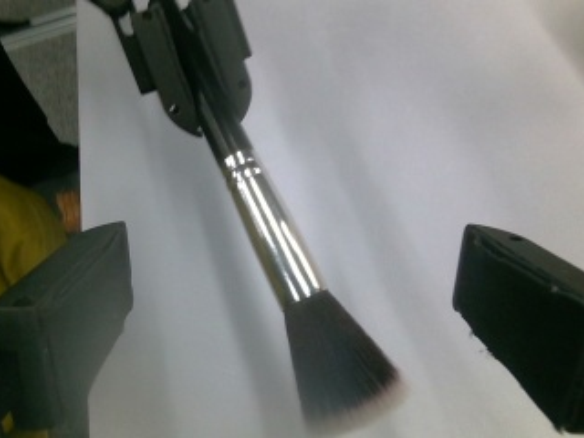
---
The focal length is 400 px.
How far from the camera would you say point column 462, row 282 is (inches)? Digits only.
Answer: 3.7
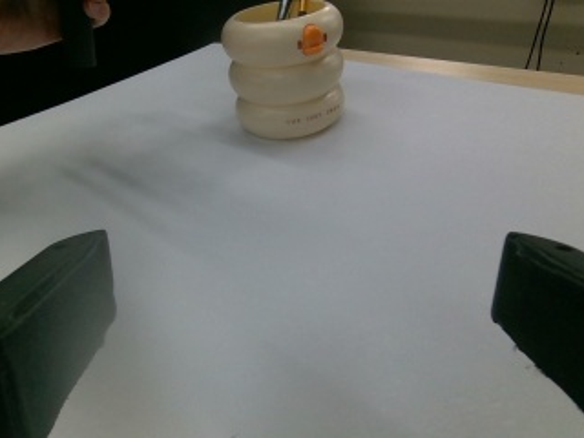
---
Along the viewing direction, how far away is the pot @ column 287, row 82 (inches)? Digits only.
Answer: 12.5
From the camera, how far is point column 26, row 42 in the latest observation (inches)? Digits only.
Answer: 11.8
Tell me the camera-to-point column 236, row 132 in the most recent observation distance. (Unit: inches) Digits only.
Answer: 14.9
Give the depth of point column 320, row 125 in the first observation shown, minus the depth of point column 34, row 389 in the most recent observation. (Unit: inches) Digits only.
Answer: 6.1
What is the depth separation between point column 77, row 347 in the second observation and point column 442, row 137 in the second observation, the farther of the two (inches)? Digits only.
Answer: 10.2
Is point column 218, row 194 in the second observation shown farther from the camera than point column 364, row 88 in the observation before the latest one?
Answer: Yes
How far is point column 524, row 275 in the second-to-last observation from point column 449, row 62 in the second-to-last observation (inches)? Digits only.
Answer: 7.0
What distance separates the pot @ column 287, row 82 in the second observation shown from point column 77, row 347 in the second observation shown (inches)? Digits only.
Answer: 11.1
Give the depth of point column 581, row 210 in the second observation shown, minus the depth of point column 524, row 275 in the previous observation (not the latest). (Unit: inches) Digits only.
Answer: 6.6
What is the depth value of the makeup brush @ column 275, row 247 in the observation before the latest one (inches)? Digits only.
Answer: 4.1
